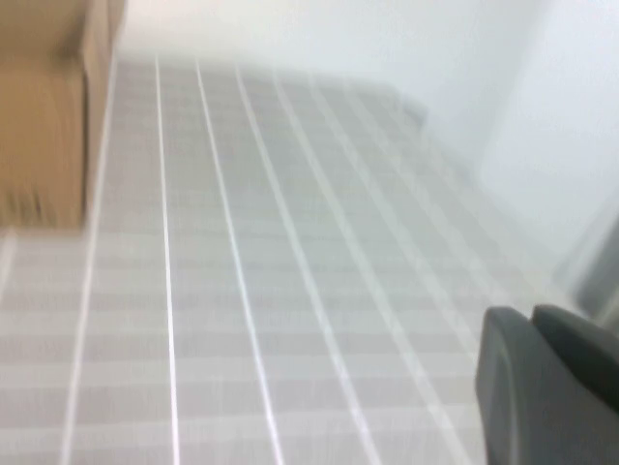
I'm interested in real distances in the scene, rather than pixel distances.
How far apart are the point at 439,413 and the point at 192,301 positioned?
0.518ft

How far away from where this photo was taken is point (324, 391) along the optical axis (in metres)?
0.319

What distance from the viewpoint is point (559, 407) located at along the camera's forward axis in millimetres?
65

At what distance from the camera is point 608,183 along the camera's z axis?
58.2 centimetres

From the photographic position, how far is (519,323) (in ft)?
0.337

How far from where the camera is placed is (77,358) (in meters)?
0.303

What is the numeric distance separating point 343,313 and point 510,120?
17.28 inches

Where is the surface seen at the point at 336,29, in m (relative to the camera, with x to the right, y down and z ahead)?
(0.039, -0.235, 0.657)

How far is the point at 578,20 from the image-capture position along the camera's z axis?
0.614 meters

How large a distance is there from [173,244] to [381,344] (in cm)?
15.7

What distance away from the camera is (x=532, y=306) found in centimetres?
43.1

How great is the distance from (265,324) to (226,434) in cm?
8.5

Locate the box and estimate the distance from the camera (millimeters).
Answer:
[49, 106], 335 millimeters

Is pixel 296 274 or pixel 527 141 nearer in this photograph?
pixel 296 274

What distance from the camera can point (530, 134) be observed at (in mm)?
675

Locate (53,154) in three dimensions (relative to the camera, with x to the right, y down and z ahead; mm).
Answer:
(-150, -51, 355)

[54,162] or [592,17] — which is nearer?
[54,162]
